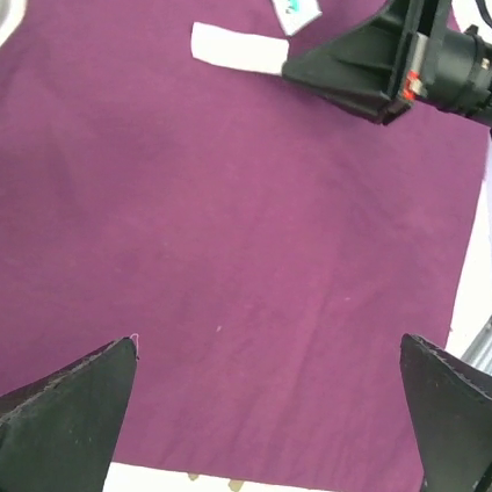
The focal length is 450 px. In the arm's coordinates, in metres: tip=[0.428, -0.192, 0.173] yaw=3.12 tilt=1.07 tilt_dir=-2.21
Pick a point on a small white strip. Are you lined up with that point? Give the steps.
Small white strip: pixel (219, 46)
Going straight down, the gripper lands at: (73, 299)
Gap right in the image ~ 0.101 m
Gap up in the image ~ 0.170 m
Image right, in the arm's axes = (cos(yaw), sin(yaw)) = (cos(3.12), sin(3.12)) = (-1.000, 0.022)
Image up, in the arm's axes = (-sin(yaw), cos(yaw)) = (-0.022, -1.000)
Move = gap right * image right + gap up * image up = 0.101 * (-1.000, 0.022) + 0.170 * (-0.022, -1.000) = (-0.105, -0.168) m
Goal = tip + move = (0.428, -0.192) + (-0.105, -0.168) = (0.323, -0.360) m
Length of the move = sqrt((-0.105)**2 + (-0.168)**2) = 0.198 m
Lined up (within 0.02 m)? 0.198 >= 0.02, so no
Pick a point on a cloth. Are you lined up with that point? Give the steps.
Cloth: pixel (121, 186)
Going straight down, the gripper lands at: (73, 299)
Gap right in the image ~ 0.029 m
Gap up in the image ~ 0.066 m
Image right, in the arm's axes = (cos(yaw), sin(yaw)) = (cos(3.12), sin(3.12)) = (-1.000, 0.022)
Image up, in the arm's axes = (-sin(yaw), cos(yaw)) = (-0.022, -1.000)
Move = gap right * image right + gap up * image up = 0.029 * (-1.000, 0.022) + 0.066 * (-0.022, -1.000) = (-0.030, -0.065) m
Goal = tip + move = (0.428, -0.192) + (-0.030, -0.065) = (0.398, -0.257) m
Length of the move = sqrt((-0.030)**2 + (-0.065)**2) = 0.072 m
Lined up (within 0.02 m)? 0.072 >= 0.02, so no
